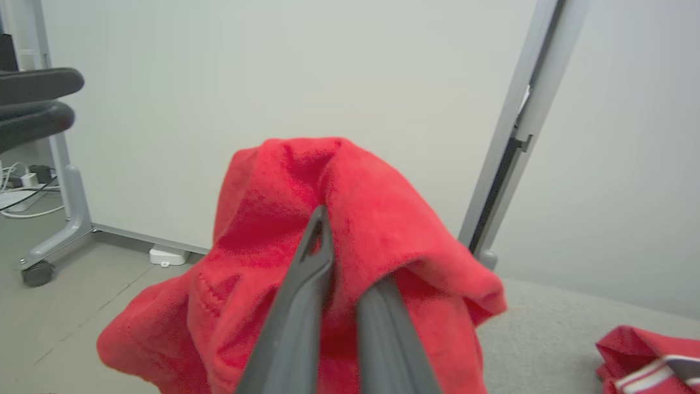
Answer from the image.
| point (89, 249) depth value | 85 centimeters. |
| distance camera to point (689, 150) | 55 centimeters. |
| larger camera distance point (569, 110) or point (248, 196) | Point (569, 110). |
